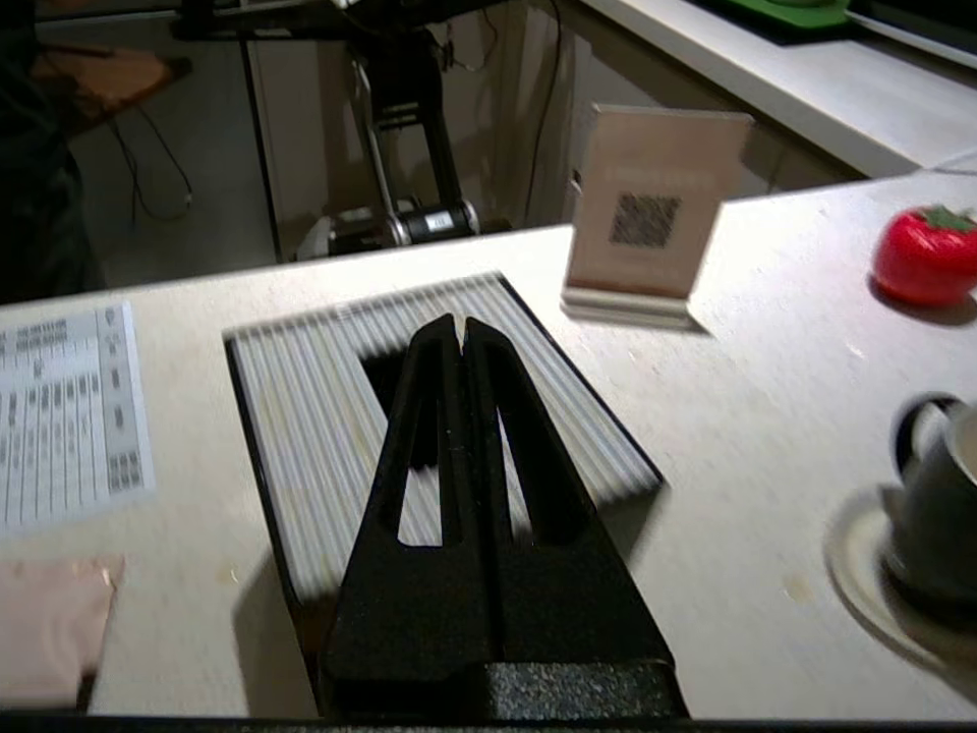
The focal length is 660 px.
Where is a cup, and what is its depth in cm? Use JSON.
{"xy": [969, 551], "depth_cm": 30.3}
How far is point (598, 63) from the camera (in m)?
1.326
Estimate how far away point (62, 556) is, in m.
0.369
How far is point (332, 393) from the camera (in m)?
0.263
